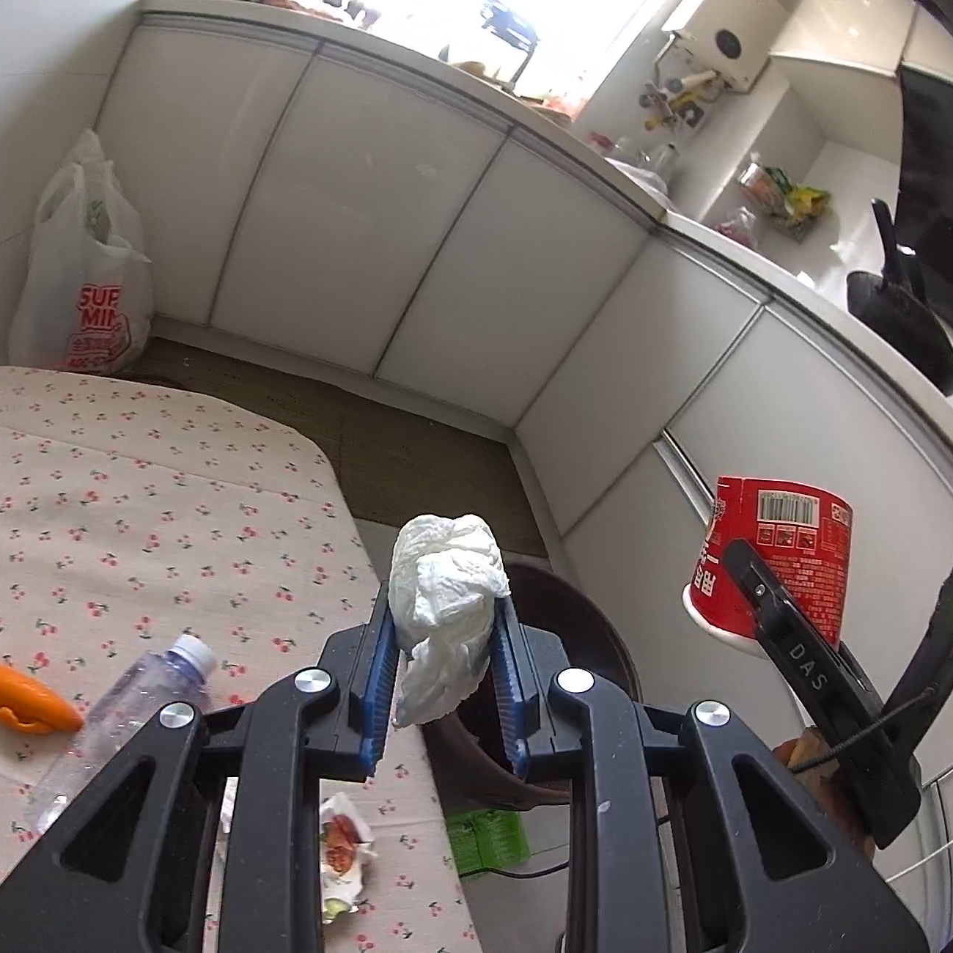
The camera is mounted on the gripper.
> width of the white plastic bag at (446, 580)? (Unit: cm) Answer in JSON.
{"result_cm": 2.3}
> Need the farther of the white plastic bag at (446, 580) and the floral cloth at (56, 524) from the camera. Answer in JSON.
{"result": "floral cloth"}
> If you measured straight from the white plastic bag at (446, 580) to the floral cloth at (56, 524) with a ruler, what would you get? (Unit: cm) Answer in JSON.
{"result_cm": 35.9}
